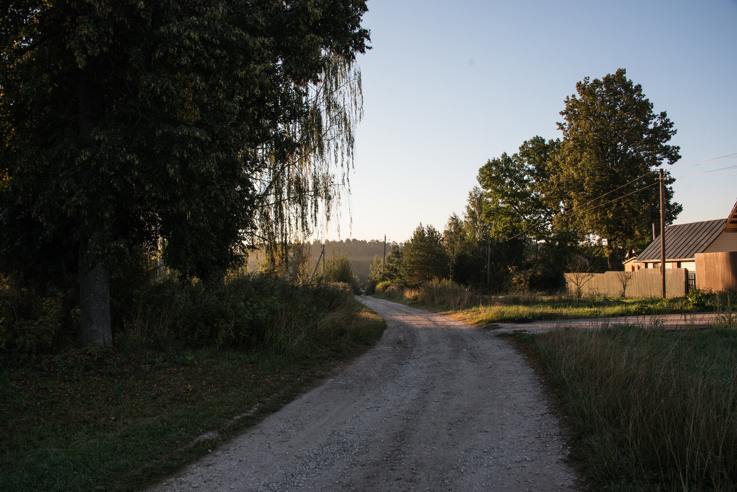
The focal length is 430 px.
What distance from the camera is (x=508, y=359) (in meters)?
10.2

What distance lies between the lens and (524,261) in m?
45.5

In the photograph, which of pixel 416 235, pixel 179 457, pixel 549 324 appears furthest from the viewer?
pixel 416 235

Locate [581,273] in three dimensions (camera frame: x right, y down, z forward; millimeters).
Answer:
(16843, 2133, 33750)

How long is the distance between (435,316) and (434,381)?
48.6 ft

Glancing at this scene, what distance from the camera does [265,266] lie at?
45.1 ft

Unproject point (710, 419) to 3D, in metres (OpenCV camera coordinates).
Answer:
(3.18, 1.62, 3.98)

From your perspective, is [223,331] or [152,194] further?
[223,331]

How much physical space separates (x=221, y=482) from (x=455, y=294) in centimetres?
2513

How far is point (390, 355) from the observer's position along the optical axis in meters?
11.1

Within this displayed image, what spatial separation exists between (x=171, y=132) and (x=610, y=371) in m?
7.67

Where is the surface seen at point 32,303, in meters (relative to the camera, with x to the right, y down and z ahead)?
(-6.35, 1.08, 8.09)

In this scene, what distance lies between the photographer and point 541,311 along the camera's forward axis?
61.3 feet

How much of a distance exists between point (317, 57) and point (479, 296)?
2107cm

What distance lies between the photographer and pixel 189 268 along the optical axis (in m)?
8.97

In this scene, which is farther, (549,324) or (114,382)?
(549,324)

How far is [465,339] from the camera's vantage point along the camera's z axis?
1347cm

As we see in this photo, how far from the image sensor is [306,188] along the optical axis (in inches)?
476

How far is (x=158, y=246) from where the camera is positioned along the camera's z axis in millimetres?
10453

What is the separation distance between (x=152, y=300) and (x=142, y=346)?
1220mm

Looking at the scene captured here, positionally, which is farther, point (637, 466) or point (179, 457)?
point (179, 457)

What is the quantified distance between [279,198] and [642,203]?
3131 centimetres

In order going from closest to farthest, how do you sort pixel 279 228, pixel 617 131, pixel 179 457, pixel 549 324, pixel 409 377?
pixel 179 457 < pixel 409 377 < pixel 279 228 < pixel 549 324 < pixel 617 131
